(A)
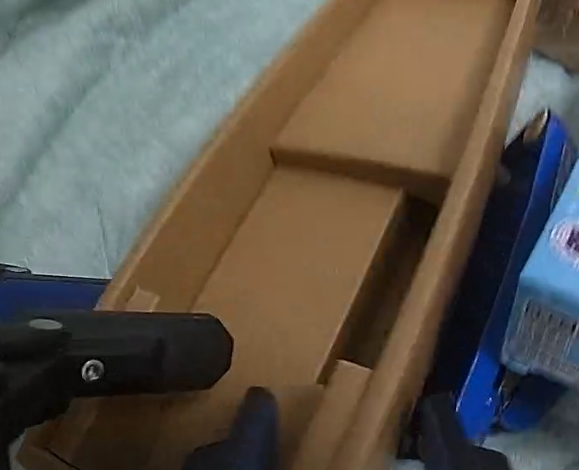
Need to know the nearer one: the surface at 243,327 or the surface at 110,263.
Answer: The surface at 243,327 is closest.
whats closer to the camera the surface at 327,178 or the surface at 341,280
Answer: It looks like the surface at 341,280 is nearer.
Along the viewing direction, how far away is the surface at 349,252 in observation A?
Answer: Somewhere near 154 mm.
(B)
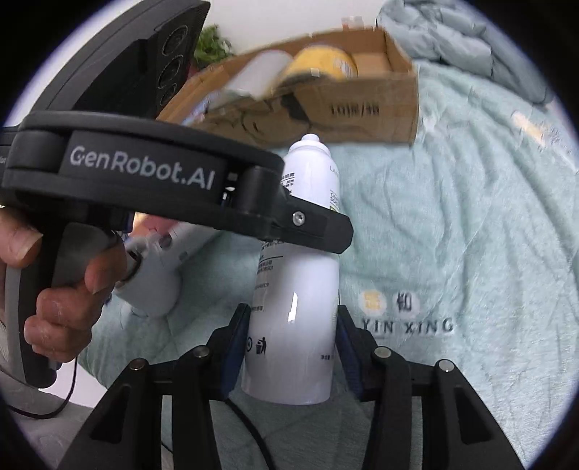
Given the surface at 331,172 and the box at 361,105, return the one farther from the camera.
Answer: It would be the box at 361,105.
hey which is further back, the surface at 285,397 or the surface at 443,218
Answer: The surface at 443,218 lies farther out.
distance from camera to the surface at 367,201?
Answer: Roughly 168 mm from the viewpoint.
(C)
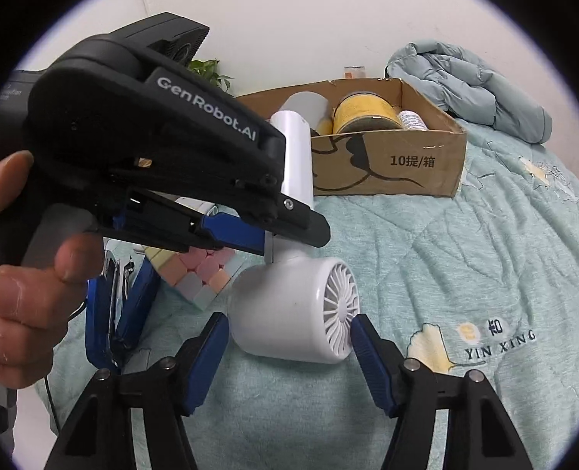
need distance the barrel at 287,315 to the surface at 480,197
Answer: It comes to 251 mm.
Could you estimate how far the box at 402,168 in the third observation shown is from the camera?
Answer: Roughly 211 mm from the viewpoint.
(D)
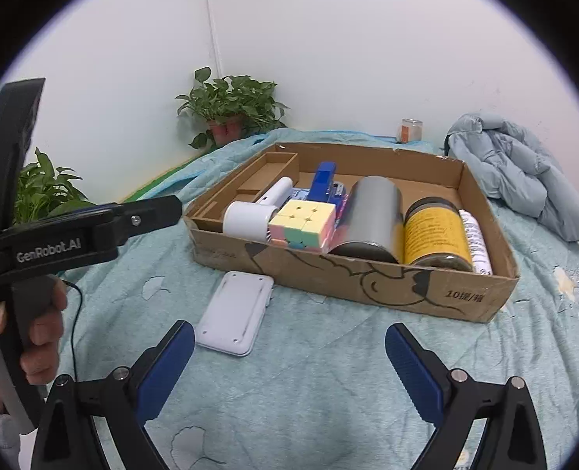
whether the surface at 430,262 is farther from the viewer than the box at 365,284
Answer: no
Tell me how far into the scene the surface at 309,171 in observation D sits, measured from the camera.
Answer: Roughly 580 mm.
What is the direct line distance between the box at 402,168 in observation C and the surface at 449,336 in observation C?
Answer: The distance is about 162 mm.
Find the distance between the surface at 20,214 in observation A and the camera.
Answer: Somewhere near 212 mm.
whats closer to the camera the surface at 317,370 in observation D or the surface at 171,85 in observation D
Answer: The surface at 317,370 in observation D is closer.
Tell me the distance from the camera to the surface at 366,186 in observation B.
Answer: Roughly 176 mm.
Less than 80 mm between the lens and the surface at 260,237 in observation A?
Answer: no
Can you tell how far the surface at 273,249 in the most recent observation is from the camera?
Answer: Around 262 mm.
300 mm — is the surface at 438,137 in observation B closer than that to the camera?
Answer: yes
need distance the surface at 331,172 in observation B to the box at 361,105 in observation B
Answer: It's about 114 mm.
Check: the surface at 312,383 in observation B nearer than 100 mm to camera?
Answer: yes
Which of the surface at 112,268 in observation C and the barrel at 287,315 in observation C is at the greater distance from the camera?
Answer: The surface at 112,268 in observation C.
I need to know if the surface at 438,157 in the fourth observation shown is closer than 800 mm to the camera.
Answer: yes
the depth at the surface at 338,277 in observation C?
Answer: Its depth is about 115 mm.
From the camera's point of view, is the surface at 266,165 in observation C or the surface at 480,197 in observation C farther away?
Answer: The surface at 480,197 in observation C is more distant.
